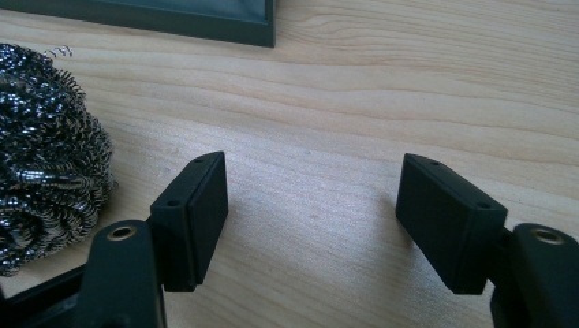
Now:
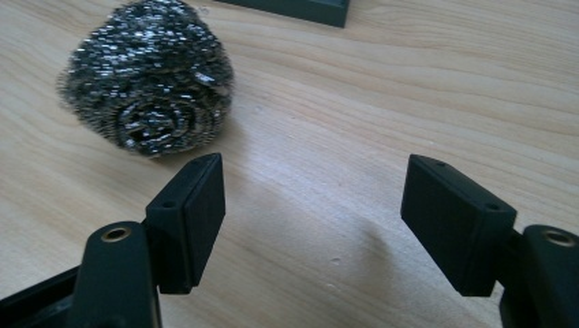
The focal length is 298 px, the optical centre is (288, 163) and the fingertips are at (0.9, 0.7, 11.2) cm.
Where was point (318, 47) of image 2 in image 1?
[243, 76]
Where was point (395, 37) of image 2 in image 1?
[336, 54]
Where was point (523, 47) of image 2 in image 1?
[484, 53]
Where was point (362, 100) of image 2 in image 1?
[298, 143]
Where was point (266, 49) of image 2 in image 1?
[178, 85]
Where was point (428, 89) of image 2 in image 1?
[378, 119]
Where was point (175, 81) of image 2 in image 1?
out of view
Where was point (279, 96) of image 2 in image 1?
[191, 148]
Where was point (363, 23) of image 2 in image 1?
[298, 40]
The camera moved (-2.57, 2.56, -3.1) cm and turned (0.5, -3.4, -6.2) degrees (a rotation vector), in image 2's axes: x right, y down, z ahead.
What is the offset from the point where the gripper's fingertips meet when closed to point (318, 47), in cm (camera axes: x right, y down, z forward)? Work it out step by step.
Same point in image 1: (243, 76)
Lens distortion: small
With the camera's turn undone = (243, 76) rotated by (-0.5, 3.4, 6.2) degrees = (270, 76)
Parallax in x = 270 − 318 = -48 px
Pixels from centre = 270 − 288 = -18 px
Depth = (focal length × move right − pixels from centre × move ahead) / parallax = (298 × (-2.57) − (-18) × (-3.1)) / (-48) = (-765.86 − 55.8) / (-48) = -821.66 / (-48) = 17.1 cm
Right of the camera = (x − centre x) × depth / focal length = (318 − 288) × 17.1 / 298 = 1.7 cm
Down from the camera = (y − centre y) × depth / focal length = (47 − 163) × 17.1 / 298 = -6.7 cm
Offset = (right, down, depth) − fingertips = (1.7, -6.7, 17.1) − (0.9, 0.7, 11.2) = (0.8, -7.4, 5.9) cm
If I closed now, would that point be between the fingertips? no
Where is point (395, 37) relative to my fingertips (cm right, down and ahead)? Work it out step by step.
Same point in image 1: (336, 54)
Lens distortion: small
With the camera's turn undone = (336, 54) rotated by (-0.5, 3.4, 6.2) degrees = (366, 62)
Parallax in x = 366 − 395 = -29 px
Pixels from centre = 366 − 288 = 78 px
Depth = (focal length × move right − pixels from centre × move ahead) / parallax = (298 × (-2.57) − 78 × (-3.1)) / (-29) = (-765.86 − (-241.8)) / (-29) = -524.06 / (-29) = 18.1 cm
Right of the camera = (x − centre x) × depth / focal length = (395 − 288) × 18.1 / 298 = 6.5 cm
Down from the camera = (y − centre y) × depth / focal length = (37 − 163) × 18.1 / 298 = -7.7 cm
Offset = (right, down, depth) − fingertips = (6.5, -7.7, 18.1) − (0.9, 0.7, 11.2) = (5.6, -8.4, 6.9) cm
If I closed now, would that point be between the fingertips? no
